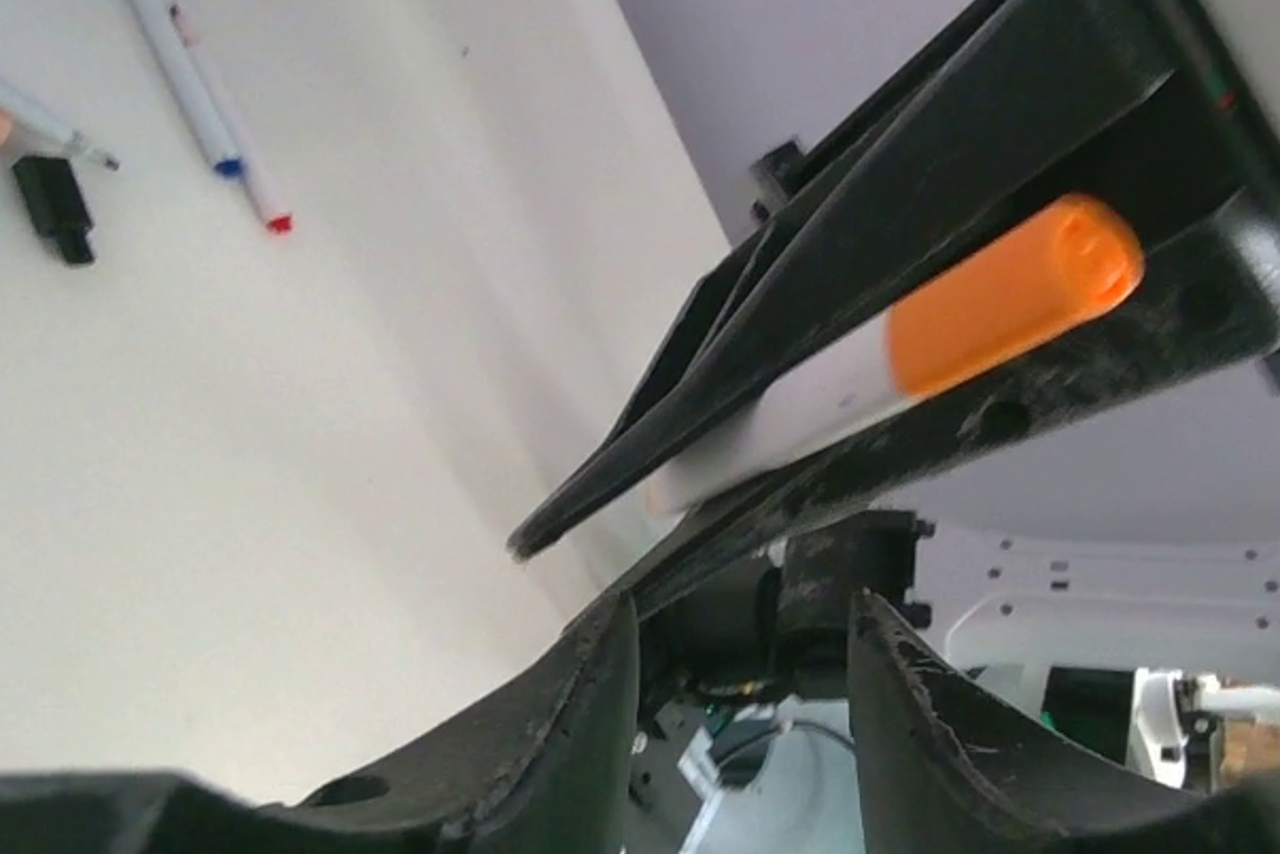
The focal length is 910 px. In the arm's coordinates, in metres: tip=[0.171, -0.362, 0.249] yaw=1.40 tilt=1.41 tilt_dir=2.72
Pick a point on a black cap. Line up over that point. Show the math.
Black cap: at (43, 171)
Where the gripper would land: (81, 731)
Gap right in the image ≈ -0.058 m
Gap up in the image ≈ 0.165 m
Image right, in the arm's axes = (cos(yaw), sin(yaw)) = (cos(1.40), sin(1.40)) = (0.170, 0.985)
Image up, in the arm's axes = (-sin(yaw), cos(yaw)) = (-0.985, 0.170)
Move = gap right × image right + gap up × image up = -0.058 × (0.170, 0.985) + 0.165 × (-0.985, 0.170) = (-0.172, -0.029) m
New position = tip + move = (0.171, -0.362) + (-0.172, -0.029) = (-0.001, -0.391) m
Distance to move = √((-0.172)² + (-0.029)²) = 0.174 m
Lined up to begin with (within 0.02 m)? 0.174 ≥ 0.02, so no
